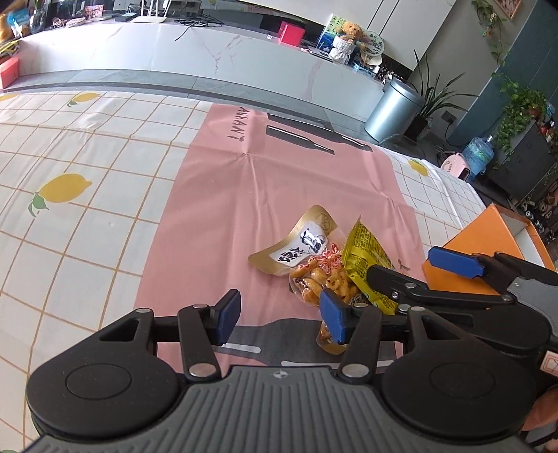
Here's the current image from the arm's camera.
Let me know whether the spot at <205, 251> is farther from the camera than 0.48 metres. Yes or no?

No

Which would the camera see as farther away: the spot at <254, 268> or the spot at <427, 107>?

The spot at <427, 107> lies farther out.

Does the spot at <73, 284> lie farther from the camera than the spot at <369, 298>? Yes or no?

No

